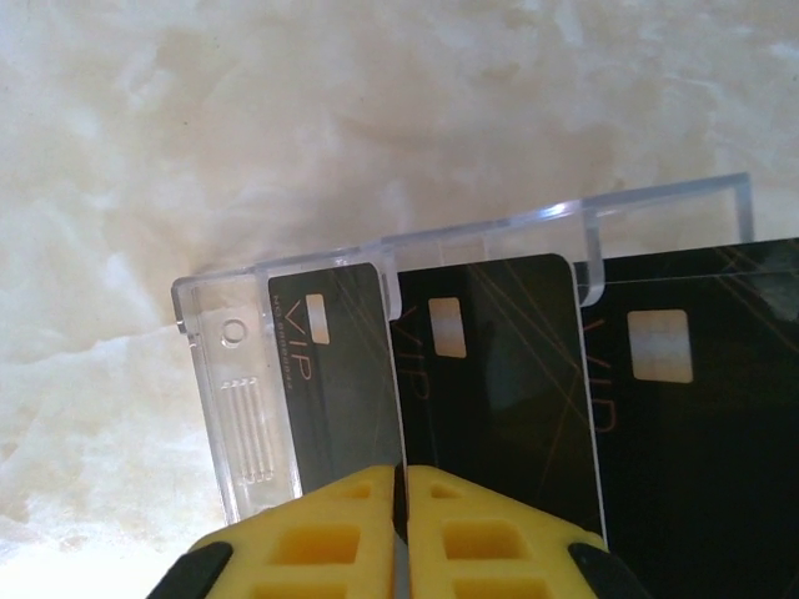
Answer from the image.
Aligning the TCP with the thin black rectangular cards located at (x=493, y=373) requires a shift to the right.
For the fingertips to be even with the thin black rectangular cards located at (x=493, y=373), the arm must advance 0.8 cm.
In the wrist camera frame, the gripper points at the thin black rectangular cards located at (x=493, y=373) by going up.
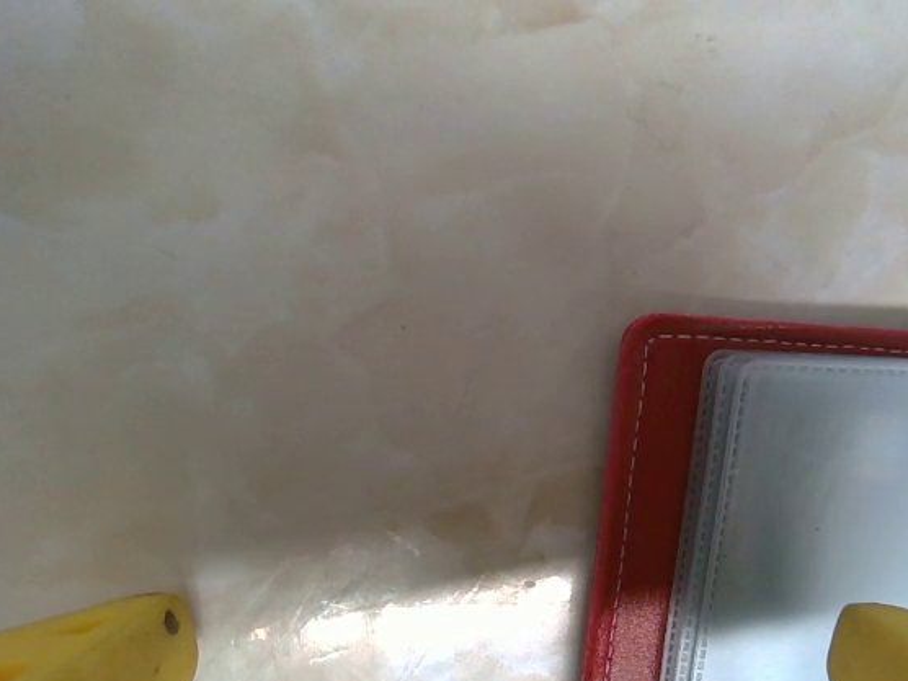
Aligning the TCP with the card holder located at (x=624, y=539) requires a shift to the right.
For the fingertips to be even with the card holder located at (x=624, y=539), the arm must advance 1.3 cm.
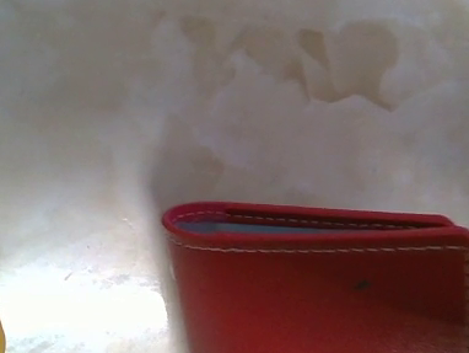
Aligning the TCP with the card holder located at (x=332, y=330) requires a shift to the right.
